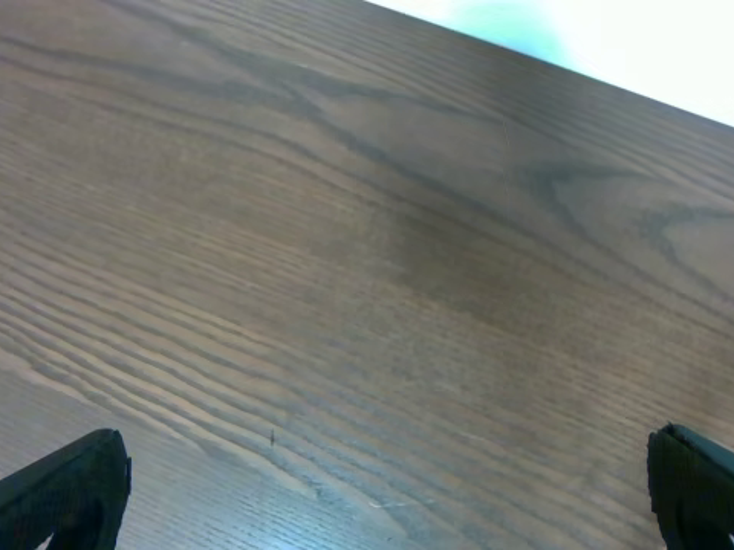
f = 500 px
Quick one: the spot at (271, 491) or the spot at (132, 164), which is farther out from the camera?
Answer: The spot at (132, 164) is further.
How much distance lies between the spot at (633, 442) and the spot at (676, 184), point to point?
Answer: Around 19.0 cm.
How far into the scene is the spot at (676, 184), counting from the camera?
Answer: Approximately 34.8 cm.
